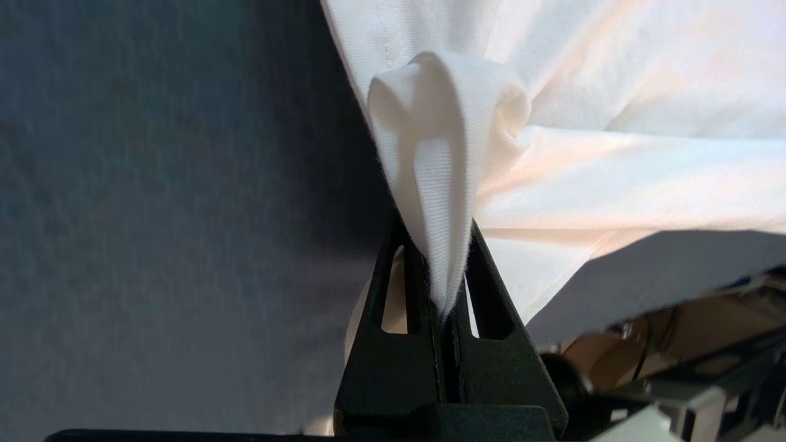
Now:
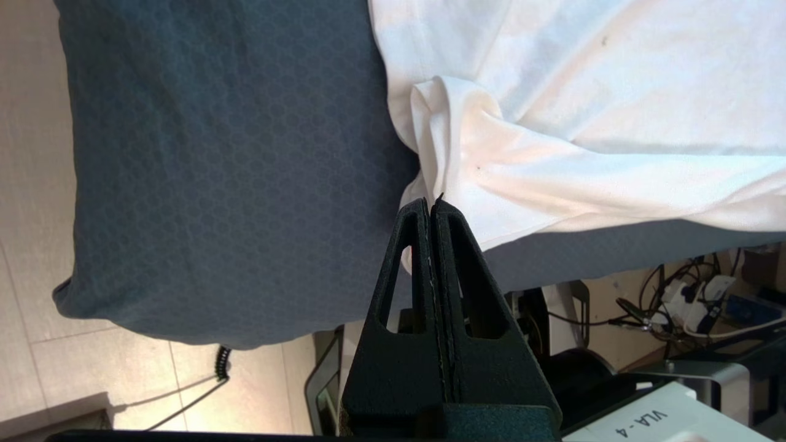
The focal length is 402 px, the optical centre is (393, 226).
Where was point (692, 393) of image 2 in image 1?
[666, 423]
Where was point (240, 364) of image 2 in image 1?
hidden
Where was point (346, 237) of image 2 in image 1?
[267, 392]
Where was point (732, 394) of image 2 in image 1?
[705, 418]
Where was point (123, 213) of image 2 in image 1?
out of view
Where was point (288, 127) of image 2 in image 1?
[156, 294]
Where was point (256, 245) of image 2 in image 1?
[137, 424]
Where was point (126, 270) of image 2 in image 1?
out of view
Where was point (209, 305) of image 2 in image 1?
out of view
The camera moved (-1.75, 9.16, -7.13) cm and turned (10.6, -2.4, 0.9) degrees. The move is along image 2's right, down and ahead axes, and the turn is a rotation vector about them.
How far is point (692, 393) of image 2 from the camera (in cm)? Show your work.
Match in image 1: (666, 423)
Lens distortion: small
Corrected for the turn = (666, 423) rotated by (-10.6, 2.4, -0.9) degrees = (731, 529)
Shift in y = 529 - 393 = 136 px
Pixels from centre = 529 - 226 = 303 px
Depth = (focal length × move down - pixels from centre × move ahead) / shift = (402 × 9.16 - 303 × (-7.13)) / 136 = (3682.32 - (-2160.39)) / 136 = 5842.71 / 136 = 43.0 cm
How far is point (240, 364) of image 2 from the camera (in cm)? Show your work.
Match in image 1: hidden, so can't triangulate
Estimated depth ≈ 76.7 cm
